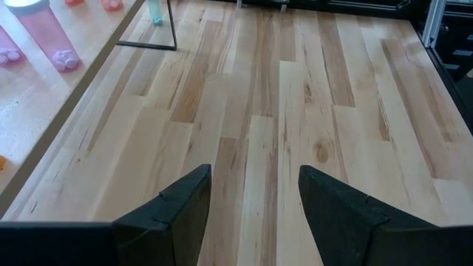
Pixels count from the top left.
In the gripper's forward direction, the gap from the tips to the pink bottle at <33, 13> measures 10.2 cm.
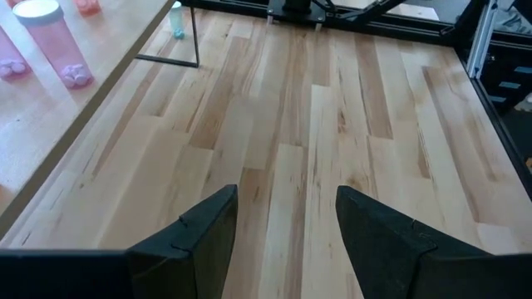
In the gripper's forward direction, the gap from the tips to the pink bottle at <56, 44> measures 11.5 cm.
